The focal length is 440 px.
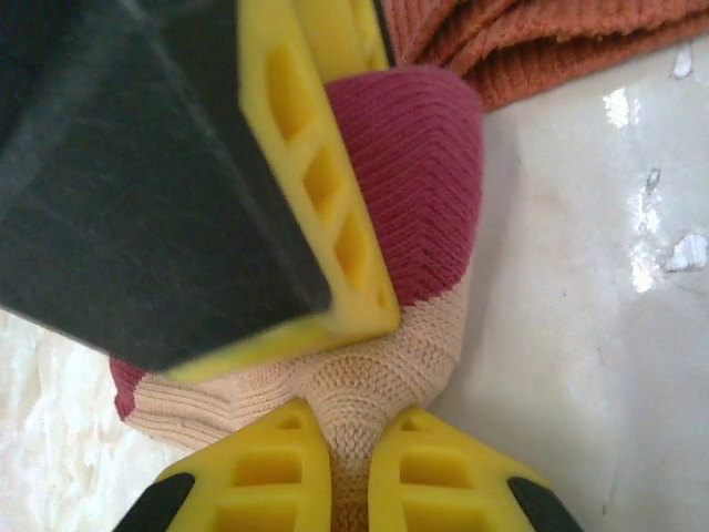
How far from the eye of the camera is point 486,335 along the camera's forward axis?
10.1 cm

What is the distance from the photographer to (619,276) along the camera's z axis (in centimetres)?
8.7

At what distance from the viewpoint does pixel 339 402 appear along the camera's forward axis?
76mm

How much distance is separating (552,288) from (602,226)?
0.64 inches

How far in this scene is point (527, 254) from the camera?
98 millimetres

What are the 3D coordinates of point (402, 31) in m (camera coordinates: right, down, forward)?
(0.014, -0.059, 0.108)

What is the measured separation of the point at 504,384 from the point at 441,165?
5.2 cm

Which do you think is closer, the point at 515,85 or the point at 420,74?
the point at 420,74

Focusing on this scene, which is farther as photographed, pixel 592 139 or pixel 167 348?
pixel 592 139

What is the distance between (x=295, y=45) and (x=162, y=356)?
0.157ft

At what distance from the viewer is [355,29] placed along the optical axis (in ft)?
0.229

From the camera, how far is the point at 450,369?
9.0 cm

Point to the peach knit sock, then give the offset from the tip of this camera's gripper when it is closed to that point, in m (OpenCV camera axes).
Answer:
(382,366), offset (0.006, -0.017, -0.014)

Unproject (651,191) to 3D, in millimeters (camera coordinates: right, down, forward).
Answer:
(61, -16, 86)

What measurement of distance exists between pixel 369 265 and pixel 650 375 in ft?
0.199

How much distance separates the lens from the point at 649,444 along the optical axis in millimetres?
80

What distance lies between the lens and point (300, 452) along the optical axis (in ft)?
0.232

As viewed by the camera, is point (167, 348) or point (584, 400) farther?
point (584, 400)
